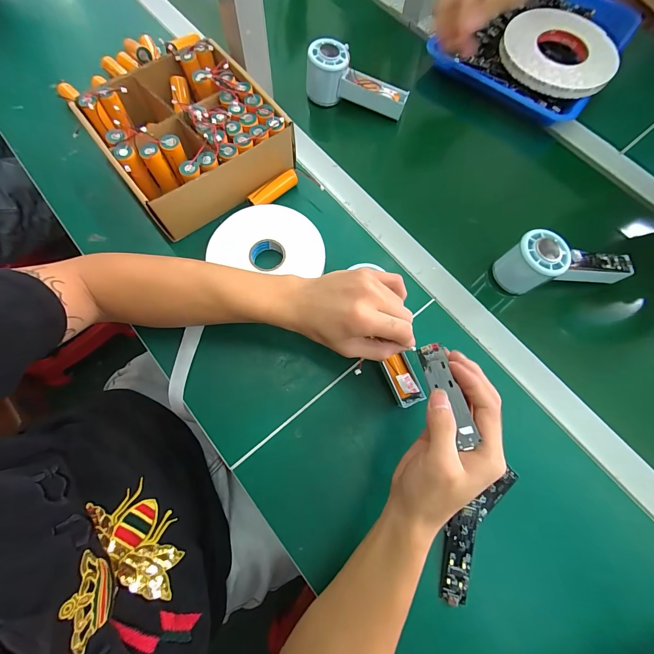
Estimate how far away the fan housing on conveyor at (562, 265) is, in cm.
37.0
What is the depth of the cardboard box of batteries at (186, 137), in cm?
38.2
